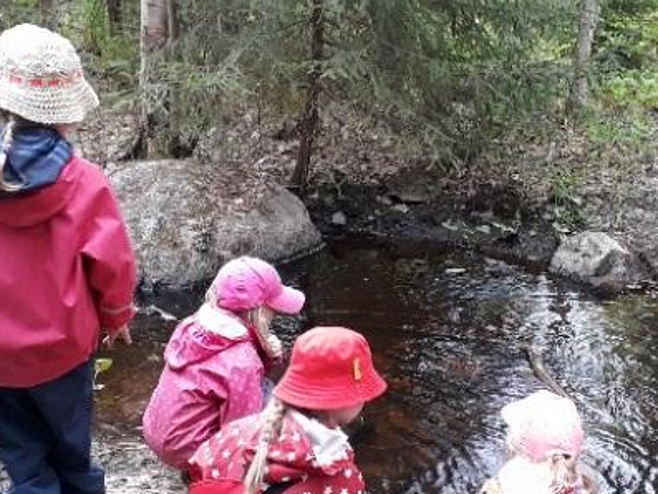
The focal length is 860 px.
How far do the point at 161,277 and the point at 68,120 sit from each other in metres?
5.52

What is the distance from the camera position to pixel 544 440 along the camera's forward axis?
3140 mm

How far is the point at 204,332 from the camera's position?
4271 millimetres

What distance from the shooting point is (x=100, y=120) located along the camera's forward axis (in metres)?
12.5

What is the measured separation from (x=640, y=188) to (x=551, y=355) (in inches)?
148

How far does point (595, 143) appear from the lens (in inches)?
425

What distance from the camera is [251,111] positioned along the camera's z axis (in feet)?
32.6

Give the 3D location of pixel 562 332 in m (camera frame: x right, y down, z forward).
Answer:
(2.02, 0.74, 7.30)

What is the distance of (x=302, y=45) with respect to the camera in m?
9.19

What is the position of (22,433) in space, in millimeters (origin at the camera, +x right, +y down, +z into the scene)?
(-1175, 718, 3382)

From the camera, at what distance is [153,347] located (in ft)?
23.2

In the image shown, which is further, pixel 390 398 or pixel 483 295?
pixel 483 295

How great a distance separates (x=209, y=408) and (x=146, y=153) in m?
6.90

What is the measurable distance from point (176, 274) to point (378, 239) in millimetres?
2359

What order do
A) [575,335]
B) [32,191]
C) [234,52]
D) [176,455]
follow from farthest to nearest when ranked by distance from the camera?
[234,52] > [575,335] > [176,455] > [32,191]

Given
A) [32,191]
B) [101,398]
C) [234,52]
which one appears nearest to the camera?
[32,191]

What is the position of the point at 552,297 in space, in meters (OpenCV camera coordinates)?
(2.12, 0.48, 8.00)

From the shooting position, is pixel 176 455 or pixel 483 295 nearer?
pixel 176 455

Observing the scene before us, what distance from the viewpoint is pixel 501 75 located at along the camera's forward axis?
9158 millimetres

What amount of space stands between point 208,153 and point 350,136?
7.32 feet

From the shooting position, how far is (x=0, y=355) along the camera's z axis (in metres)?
3.14

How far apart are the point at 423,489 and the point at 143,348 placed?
2856mm

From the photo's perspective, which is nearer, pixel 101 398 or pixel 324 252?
pixel 101 398
